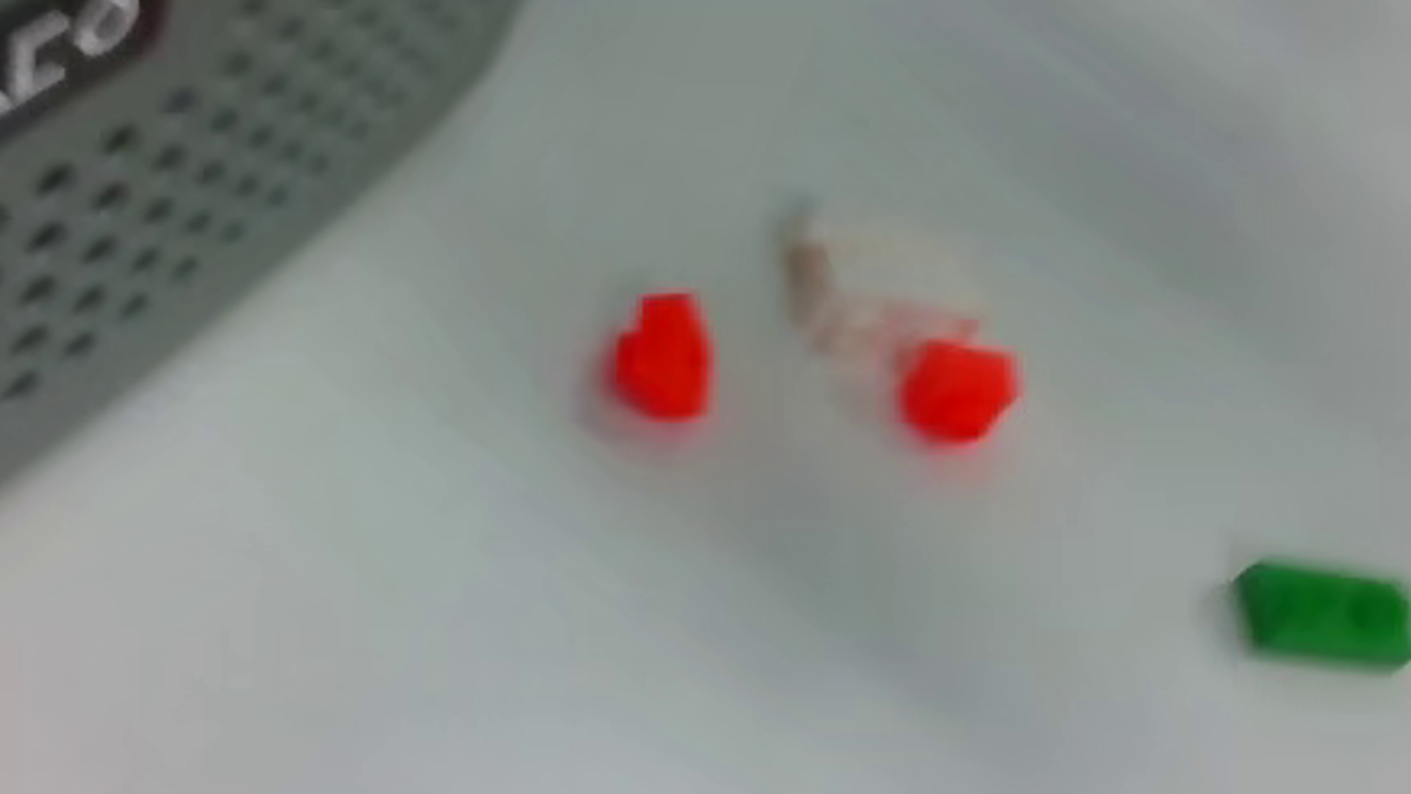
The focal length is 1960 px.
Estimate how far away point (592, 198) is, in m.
0.355
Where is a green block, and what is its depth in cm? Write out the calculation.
Position in the image: (1322, 614)
Opposite edges: (1322, 660), (1334, 571)
Size in the image = √((1334 - 1322)² + (660 - 571)²) = 90 px
True size ≈ 1.7 cm
Depth = focal length · true size / size in the image = 1960 · 1.7 / 90 = 37.0 cm
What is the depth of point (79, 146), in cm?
21.8
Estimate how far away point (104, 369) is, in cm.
27.1
